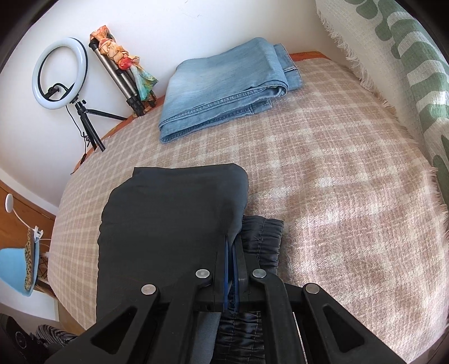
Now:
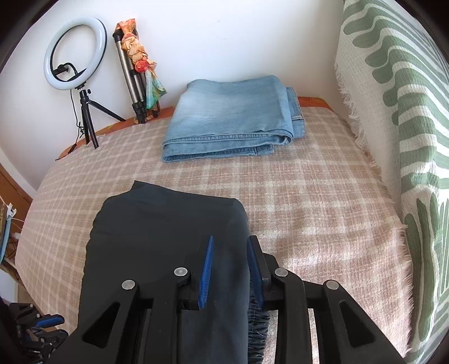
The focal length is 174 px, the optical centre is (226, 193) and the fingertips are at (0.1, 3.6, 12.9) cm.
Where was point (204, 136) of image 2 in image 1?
[196, 108]
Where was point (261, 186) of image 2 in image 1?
[262, 142]
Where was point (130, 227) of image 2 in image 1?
[131, 212]
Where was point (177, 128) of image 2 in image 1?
[170, 108]
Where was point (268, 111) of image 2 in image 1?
[258, 68]
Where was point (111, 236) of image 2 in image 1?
[116, 225]
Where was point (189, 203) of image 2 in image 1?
[188, 178]
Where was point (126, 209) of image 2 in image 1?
[128, 196]
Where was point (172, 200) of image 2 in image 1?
[171, 178]
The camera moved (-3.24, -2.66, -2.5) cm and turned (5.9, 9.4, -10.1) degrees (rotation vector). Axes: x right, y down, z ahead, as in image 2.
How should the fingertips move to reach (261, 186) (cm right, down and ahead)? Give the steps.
Match in image 1: (262, 142)
Lens distortion: small
With the camera's turn undone = (262, 142) rotated by (-5.9, -9.4, 10.1) degrees = (239, 166)
Shift in x = 239 - 261 = -22 px
Pixels from centre = 239 - 226 = 13 px
Depth = (focal length * move right - pixels from centre * move ahead) / shift = (174 * (-3.24) - 13 * (-2.5)) / (-22) = (-563.76 - (-32.5)) / (-22) = -531.26 / (-22) = 24.1 cm
Right of the camera = (x - centre x) * depth / focal length = (261 - 226) * 24.1 / 174 = 4.8 cm
Down from the camera = (y - centre y) * depth / focal length = (186 - 193) * 24.1 / 174 = -1.0 cm
From the fingertips = (right, down, depth) - fingertips = (4.8, -1.0, 24.1) - (0.1, 3.6, 12.9) = (4.7, -4.6, 11.2) cm
Is that point where the fingertips would close? no
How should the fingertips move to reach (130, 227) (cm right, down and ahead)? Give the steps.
Match in image 1: (131, 212)
Lens distortion: significant, but it mostly cancels in the depth
With the camera's turn undone = (131, 212) rotated by (-5.9, -9.4, 10.1) degrees = (85, 212)
Shift in x = 85 - 130 = -45 px
Pixels from centre = 85 - 226 = -141 px
Depth = (focal length * move right - pixels from centre * move ahead) / shift = (174 * (-3.24) - (-141) * (-2.5)) / (-45) = (-563.76 - 352.5) / (-45) = -916.26 / (-45) = 20.4 cm
Right of the camera: about -12.9 cm
Down from the camera: about 4.7 cm
From the fingertips = (right, down, depth) - fingertips = (-12.9, 4.7, 20.4) - (0.1, 3.6, 12.9) = (-13.0, 1.1, 7.5) cm
Is that point where the fingertips would close? no
